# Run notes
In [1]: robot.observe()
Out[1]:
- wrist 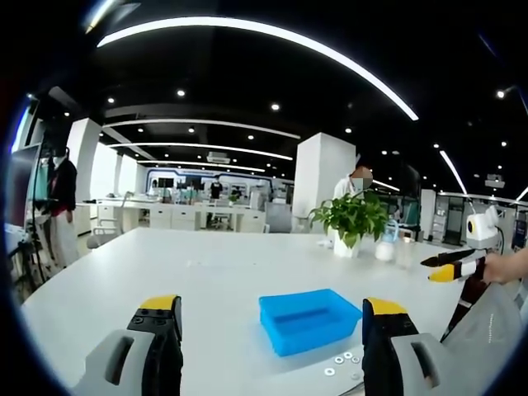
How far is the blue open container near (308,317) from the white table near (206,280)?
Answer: 0.293 m
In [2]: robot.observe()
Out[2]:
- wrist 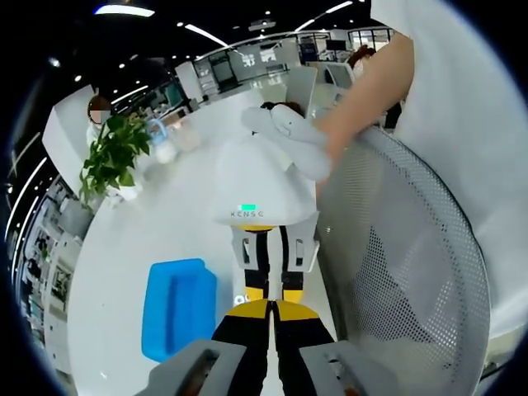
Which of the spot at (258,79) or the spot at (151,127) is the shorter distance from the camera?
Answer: the spot at (151,127)
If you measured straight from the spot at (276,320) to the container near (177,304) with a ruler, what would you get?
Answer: 0.259 m
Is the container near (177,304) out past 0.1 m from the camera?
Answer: yes
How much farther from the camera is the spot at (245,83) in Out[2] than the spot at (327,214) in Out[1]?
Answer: 3.384 m
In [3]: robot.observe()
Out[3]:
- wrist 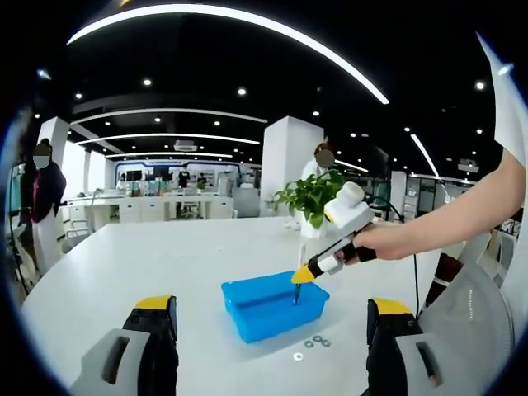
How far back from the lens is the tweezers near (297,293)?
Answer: 0.323 m
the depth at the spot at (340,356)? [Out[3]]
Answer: 0.184 m
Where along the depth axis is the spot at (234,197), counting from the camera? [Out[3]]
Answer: 2.841 m
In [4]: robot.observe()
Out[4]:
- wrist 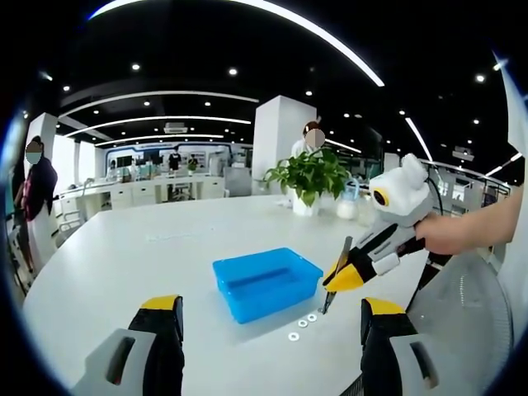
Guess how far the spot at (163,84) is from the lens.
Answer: 2.076 m
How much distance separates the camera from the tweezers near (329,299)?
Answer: 0.214 m
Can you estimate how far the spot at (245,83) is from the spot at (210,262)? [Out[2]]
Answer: 5.701 m
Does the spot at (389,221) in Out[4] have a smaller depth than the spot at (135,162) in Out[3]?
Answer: yes
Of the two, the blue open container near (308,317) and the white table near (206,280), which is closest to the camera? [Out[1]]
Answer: the blue open container
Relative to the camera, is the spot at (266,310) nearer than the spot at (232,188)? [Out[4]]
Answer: yes
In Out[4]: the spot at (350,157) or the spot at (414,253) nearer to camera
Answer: the spot at (414,253)
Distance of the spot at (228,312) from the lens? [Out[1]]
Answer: 0.316 m
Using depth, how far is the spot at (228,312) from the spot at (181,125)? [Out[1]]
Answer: 4.297 m
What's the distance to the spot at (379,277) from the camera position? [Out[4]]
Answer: 0.349 m
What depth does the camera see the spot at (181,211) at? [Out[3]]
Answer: 4.338 m
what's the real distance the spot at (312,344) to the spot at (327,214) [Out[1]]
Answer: 0.653 m
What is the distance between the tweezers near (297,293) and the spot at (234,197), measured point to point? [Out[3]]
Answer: 2.645 m
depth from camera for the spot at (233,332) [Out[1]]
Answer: 0.257 m
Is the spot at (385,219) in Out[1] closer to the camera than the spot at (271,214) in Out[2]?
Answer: no
